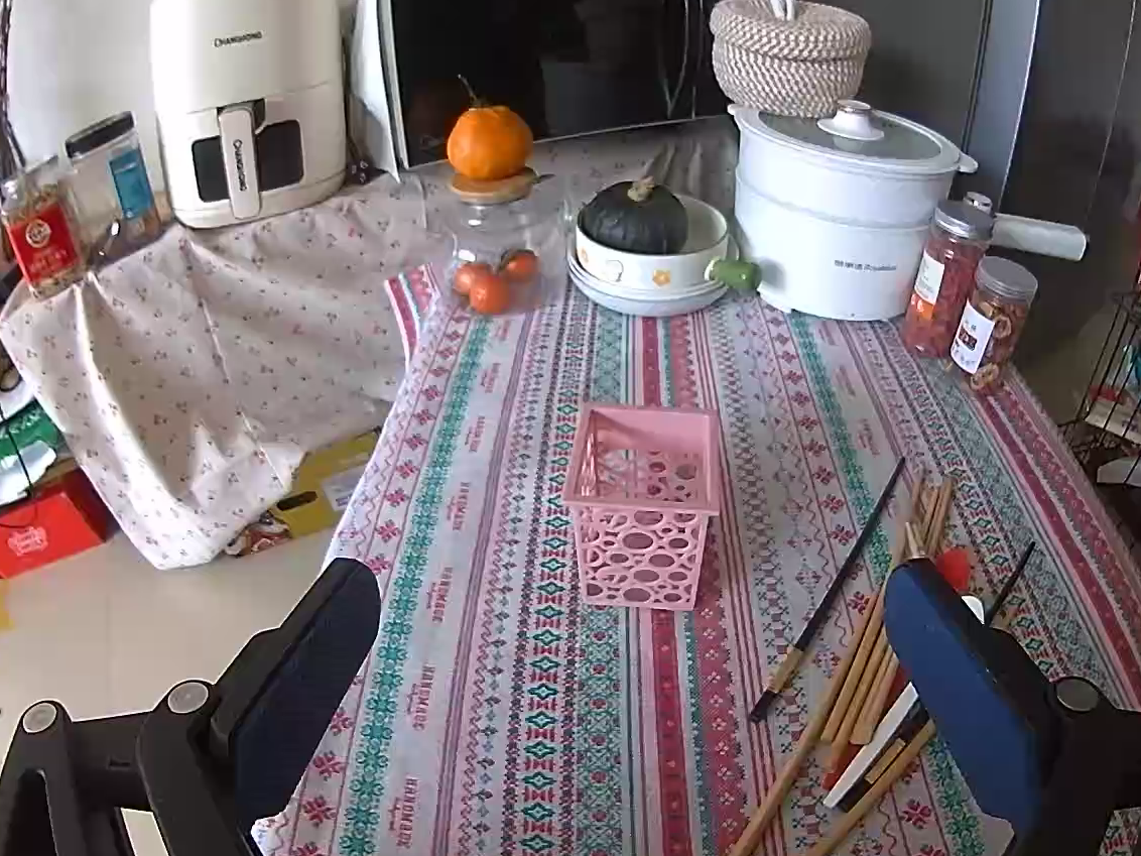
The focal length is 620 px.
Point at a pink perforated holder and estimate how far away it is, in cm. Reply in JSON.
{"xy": [643, 514], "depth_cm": 30.6}
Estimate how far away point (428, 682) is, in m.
0.312
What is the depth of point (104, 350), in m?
0.512
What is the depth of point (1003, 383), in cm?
53.7
